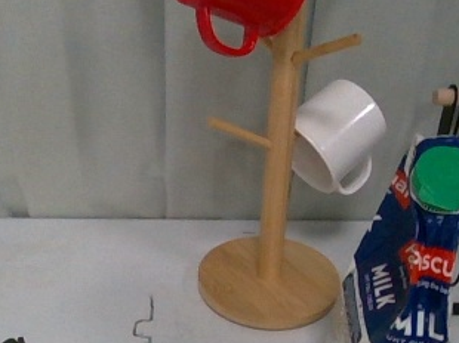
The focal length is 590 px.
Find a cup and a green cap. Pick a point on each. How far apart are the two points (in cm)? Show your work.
Cup: pixel (341, 123), depth: about 45.6 cm
Green cap: pixel (446, 175), depth: about 27.8 cm
Gap in the image plane: about 5.4 cm
Depth gap = 45.6 - 27.8 = 17.8 cm
Distance = sqrt(gap in the image plane^2 + depth gap^2) = sqrt(5.4^2 + 17.8^2) = 18.6 cm
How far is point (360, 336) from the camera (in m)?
0.329
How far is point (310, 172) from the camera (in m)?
0.496
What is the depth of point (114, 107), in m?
0.536
